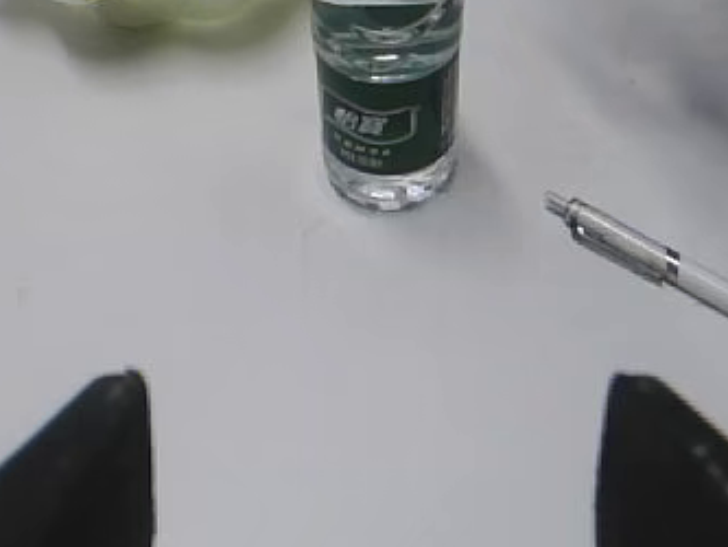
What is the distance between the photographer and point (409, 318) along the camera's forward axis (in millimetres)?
424

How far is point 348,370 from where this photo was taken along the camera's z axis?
1.349 feet

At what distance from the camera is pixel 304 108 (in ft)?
1.631

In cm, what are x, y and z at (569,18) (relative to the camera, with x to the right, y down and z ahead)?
(10.3, -12.7, 53.0)

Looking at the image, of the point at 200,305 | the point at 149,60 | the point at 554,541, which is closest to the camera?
the point at 554,541

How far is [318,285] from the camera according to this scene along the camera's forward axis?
0.436 meters

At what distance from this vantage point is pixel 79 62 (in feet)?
1.708

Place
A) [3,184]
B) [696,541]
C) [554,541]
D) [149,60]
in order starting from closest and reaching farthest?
1. [696,541]
2. [554,541]
3. [3,184]
4. [149,60]

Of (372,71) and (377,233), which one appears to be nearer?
(372,71)

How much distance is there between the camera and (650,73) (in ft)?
1.654

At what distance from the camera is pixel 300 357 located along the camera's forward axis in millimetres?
416

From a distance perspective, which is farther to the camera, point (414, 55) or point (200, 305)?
point (200, 305)

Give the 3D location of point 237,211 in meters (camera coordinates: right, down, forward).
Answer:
(-0.055, -0.027, 0.460)

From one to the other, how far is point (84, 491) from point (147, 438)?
0.074 ft

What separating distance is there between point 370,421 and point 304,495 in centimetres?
3.6

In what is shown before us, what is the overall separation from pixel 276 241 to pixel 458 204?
7.9 centimetres

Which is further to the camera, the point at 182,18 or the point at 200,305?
the point at 182,18

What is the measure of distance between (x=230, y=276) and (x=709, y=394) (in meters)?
0.189

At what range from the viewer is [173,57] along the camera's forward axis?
52.1 centimetres

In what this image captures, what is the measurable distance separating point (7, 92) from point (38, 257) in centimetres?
10.7

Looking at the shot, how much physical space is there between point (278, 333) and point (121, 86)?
0.542ft

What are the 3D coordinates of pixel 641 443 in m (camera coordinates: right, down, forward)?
(0.026, 0.016, 0.104)

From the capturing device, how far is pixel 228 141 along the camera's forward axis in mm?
485
